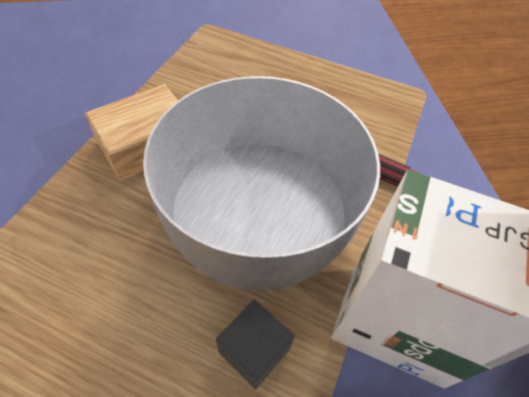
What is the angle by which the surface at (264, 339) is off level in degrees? 0 degrees
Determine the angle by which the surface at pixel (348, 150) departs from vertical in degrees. 4 degrees
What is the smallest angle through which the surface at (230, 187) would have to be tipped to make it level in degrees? 0 degrees
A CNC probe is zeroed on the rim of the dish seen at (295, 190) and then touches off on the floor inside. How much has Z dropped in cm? 6.4 centimeters
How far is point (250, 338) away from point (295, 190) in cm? 13.1 centimeters
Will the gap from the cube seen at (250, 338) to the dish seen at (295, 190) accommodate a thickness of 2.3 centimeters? nope
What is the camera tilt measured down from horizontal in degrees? 55 degrees
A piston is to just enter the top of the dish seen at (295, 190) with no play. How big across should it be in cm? 14.4 centimeters
